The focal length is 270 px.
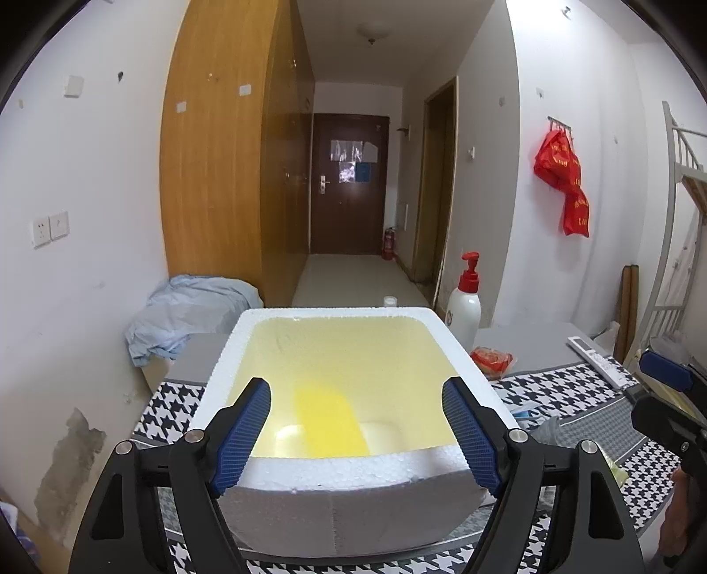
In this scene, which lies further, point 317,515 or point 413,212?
point 413,212

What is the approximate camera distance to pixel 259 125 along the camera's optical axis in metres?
1.003

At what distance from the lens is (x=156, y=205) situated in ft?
3.473

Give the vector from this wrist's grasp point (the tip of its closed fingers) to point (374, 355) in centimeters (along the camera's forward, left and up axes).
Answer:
(12.0, -1.8, -1.0)

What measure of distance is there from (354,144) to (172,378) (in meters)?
3.683

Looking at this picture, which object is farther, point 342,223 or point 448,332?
point 342,223

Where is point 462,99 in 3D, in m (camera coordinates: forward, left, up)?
(1.447, -0.788, 1.529)

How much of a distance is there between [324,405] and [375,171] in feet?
12.133

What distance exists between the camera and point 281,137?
57.16 inches

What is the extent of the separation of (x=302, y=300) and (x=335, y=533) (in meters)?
2.359

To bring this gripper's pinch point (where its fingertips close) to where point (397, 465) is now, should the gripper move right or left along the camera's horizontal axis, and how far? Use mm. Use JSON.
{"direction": "right", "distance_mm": 19}

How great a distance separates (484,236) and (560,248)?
1.621 ft

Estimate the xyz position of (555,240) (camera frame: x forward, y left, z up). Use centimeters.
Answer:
(122.8, -115.3, 38.3)

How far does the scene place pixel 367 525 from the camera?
117 mm

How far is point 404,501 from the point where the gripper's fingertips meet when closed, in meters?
0.069

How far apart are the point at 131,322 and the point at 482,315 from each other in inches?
74.81

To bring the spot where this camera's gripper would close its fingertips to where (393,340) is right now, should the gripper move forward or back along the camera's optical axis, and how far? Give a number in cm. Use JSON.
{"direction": "forward", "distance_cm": 11.6}

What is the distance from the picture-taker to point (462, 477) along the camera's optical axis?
4.07 inches

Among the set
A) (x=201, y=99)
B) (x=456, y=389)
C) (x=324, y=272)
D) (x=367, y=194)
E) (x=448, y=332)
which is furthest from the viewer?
(x=367, y=194)

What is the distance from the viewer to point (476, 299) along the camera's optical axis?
335 millimetres

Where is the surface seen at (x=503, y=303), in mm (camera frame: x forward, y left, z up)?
(1383, -842, 18)

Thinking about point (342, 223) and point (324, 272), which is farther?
point (342, 223)

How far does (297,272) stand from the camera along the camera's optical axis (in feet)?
8.861

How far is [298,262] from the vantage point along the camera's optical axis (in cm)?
277.8

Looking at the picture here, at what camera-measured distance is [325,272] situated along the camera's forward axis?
314.6 centimetres

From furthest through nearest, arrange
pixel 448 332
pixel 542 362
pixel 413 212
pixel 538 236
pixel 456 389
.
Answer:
pixel 413 212 → pixel 538 236 → pixel 542 362 → pixel 448 332 → pixel 456 389

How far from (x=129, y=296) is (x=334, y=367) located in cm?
121.6
